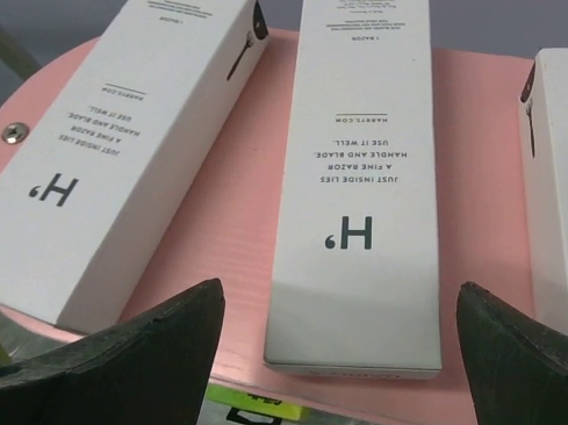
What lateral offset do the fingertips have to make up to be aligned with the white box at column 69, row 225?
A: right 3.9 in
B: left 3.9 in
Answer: B
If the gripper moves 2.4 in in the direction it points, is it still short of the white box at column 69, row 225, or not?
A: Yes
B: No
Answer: B
